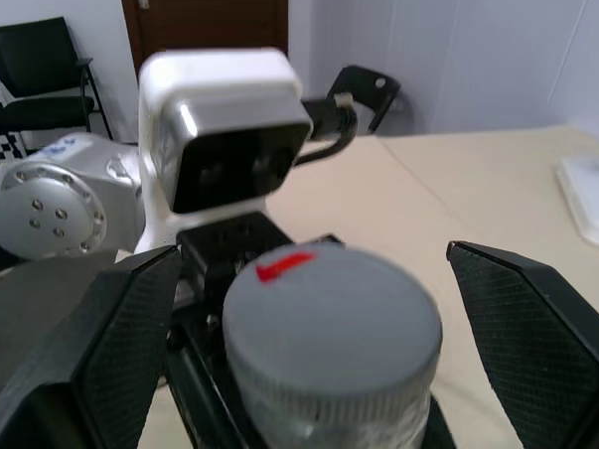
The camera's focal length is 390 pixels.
Question: I'd like the distance from the camera to the point at x=166, y=63. I need it in millimeters.
Answer: 102 mm

Question: What's the camera's distance to the point at x=585, y=440, in millimeters?
Answer: 61 mm

Question: Looking at this photo, what's the depth of the lid at x=332, y=321, in millimeters?
Answer: 77 mm

Question: How far is the point at x=538, y=413 from where the picture was taken, in millimeters?
Answer: 69 mm

Question: I'm trying to tell which is farther from the camera, the point at x=207, y=407 or the point at x=210, y=214.
Answer: The point at x=210, y=214

Question: What's the distance to the point at x=75, y=201 from the camera position, in millimeters?
Answer: 186 mm

